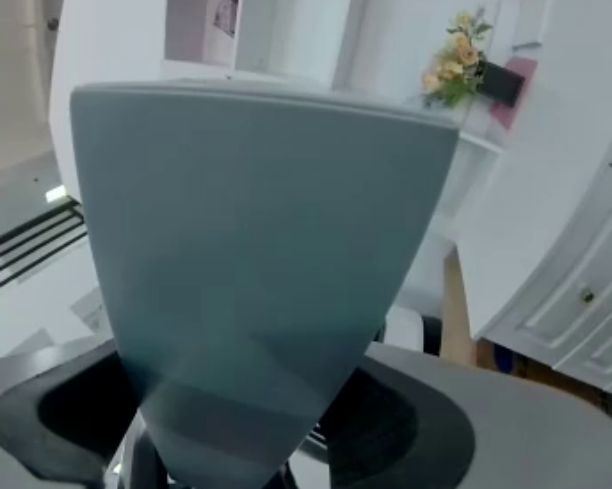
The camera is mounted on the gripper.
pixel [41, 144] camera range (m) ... 2.628
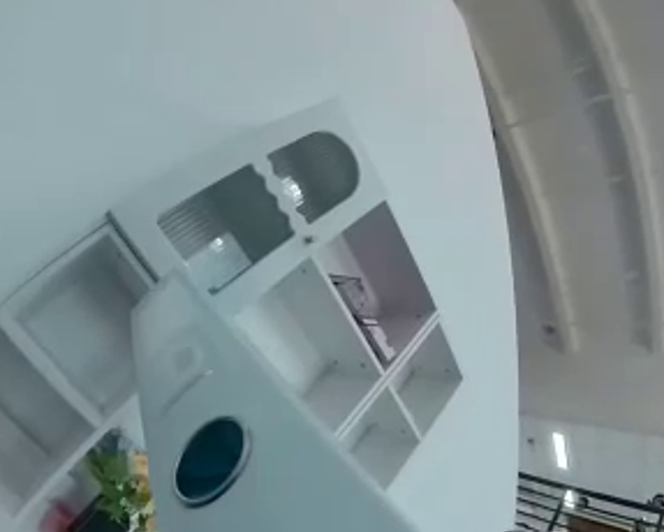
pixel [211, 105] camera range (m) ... 1.070
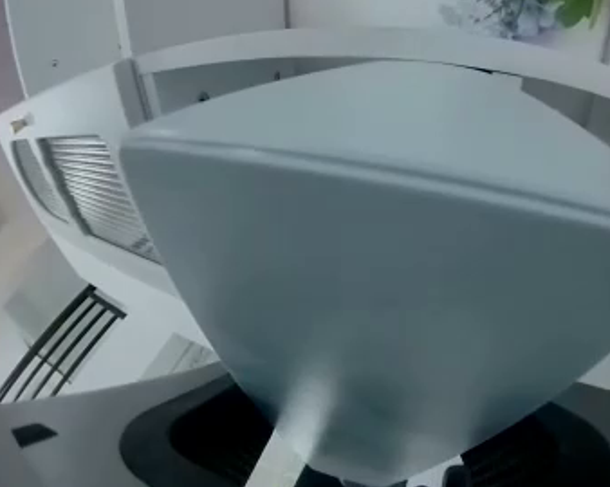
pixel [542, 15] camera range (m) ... 0.141
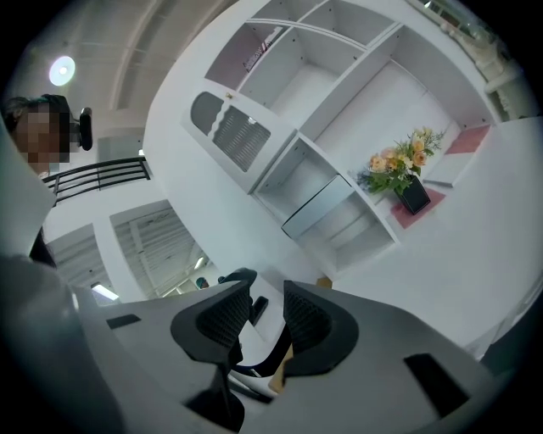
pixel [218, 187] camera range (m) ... 0.977
